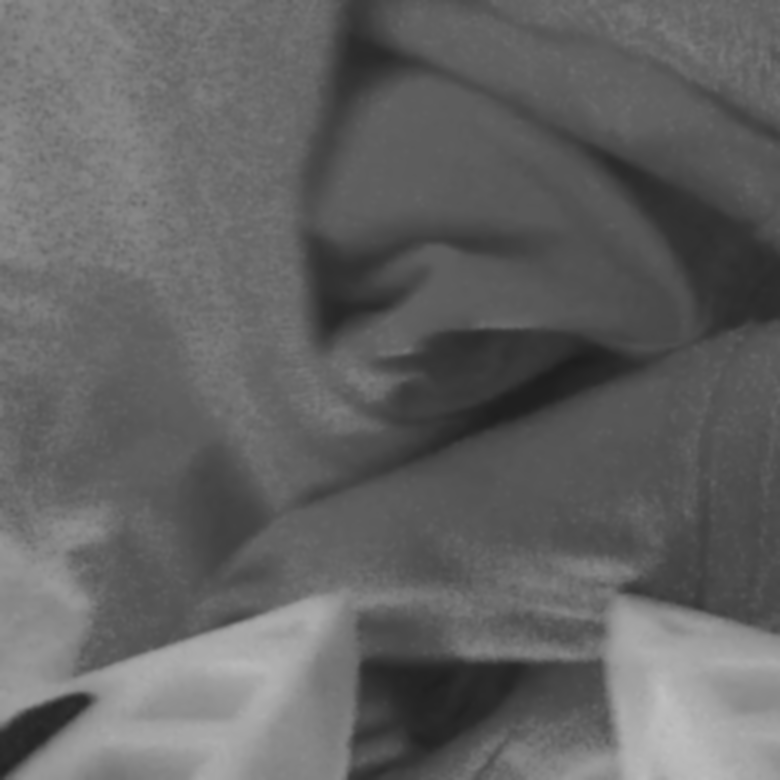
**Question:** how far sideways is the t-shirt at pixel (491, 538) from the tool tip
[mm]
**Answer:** right by 1 millimetre

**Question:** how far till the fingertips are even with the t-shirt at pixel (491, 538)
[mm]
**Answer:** 7 millimetres

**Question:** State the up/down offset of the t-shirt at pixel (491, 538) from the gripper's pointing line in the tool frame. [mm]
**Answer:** up by 10 millimetres

